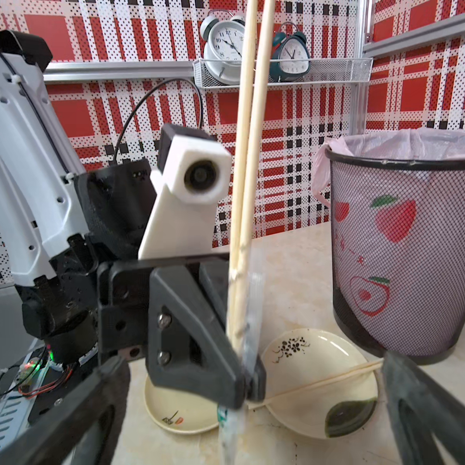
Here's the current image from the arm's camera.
Q: How much space is there between your fingertips and the cream plate at pixel (308,354)?
A: 33.6 cm
